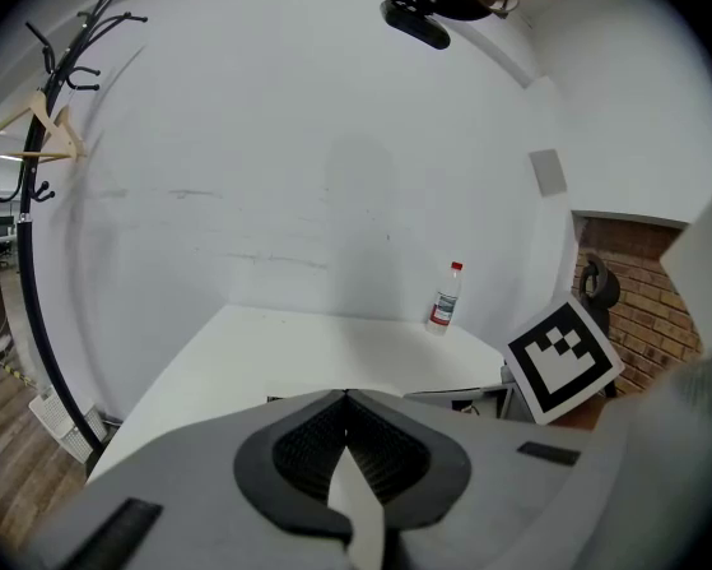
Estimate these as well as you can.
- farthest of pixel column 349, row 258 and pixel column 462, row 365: Pixel column 349, row 258
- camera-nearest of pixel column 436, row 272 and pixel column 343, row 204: Pixel column 343, row 204
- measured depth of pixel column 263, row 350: 13.2 inches
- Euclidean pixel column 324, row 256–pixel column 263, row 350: 11.8 inches
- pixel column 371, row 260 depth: 22.6 inches
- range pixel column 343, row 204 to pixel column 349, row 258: 6.0 inches
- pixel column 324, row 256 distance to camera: 21.0 inches
